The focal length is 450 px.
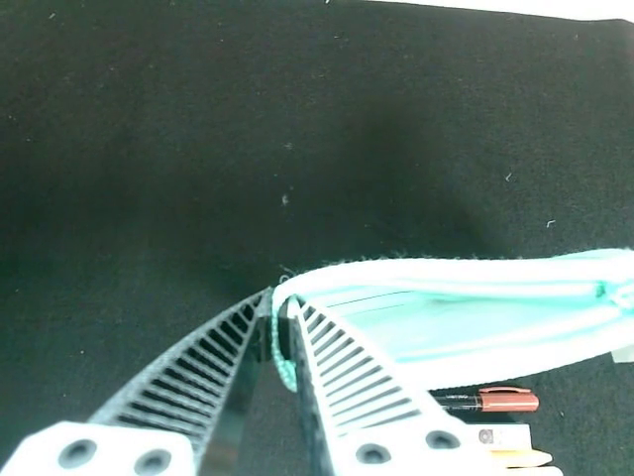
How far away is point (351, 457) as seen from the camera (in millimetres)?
72

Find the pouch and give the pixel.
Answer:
(466,307)

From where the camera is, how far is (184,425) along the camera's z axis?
0.085 metres

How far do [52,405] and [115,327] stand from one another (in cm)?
5.9

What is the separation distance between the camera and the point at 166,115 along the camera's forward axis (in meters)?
0.329

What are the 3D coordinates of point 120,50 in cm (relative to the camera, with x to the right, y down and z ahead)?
(-13.8, -13.4, 33.5)

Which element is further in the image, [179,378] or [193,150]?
[193,150]

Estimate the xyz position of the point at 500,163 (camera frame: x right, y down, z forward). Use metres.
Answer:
(0.148, -0.052, 0.343)

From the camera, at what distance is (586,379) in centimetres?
31.6

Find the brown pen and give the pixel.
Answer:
(494,400)

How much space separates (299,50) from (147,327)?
23.2 centimetres

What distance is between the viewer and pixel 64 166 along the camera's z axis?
1.031 feet

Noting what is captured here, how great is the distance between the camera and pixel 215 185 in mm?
322

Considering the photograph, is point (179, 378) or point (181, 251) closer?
point (179, 378)

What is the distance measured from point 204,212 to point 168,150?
5.3cm

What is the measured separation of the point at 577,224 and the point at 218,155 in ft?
0.890

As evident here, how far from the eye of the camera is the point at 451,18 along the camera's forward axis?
1.195 feet

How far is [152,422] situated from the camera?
0.280 feet
